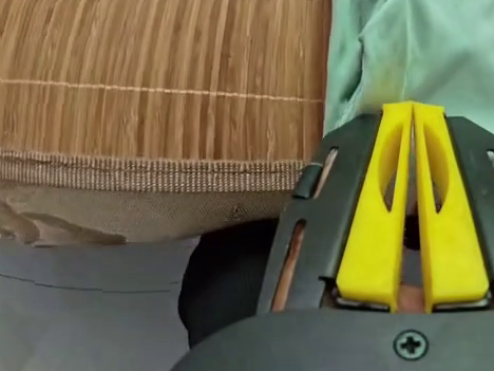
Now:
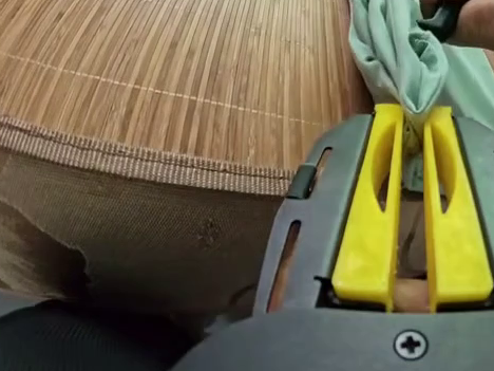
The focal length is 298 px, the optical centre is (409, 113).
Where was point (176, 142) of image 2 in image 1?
[194, 146]
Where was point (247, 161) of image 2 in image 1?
[267, 157]
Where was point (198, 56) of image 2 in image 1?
[207, 37]
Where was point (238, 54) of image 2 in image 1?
[251, 27]
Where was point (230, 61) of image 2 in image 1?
[243, 38]
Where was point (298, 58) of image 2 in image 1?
[320, 21]
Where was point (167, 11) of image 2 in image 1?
out of view
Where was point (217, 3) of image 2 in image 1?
out of view
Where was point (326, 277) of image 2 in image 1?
on the gripper
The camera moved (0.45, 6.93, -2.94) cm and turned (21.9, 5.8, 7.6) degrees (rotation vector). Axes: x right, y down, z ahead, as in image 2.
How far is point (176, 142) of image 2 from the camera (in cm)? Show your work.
In image 1: (194, 146)
Lens distortion: too large to triangulate
Estimated depth ≈ 14.0 cm
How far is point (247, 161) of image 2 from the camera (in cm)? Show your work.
In image 1: (267, 157)
Lens distortion: too large to triangulate
Estimated depth ≈ 16.6 cm
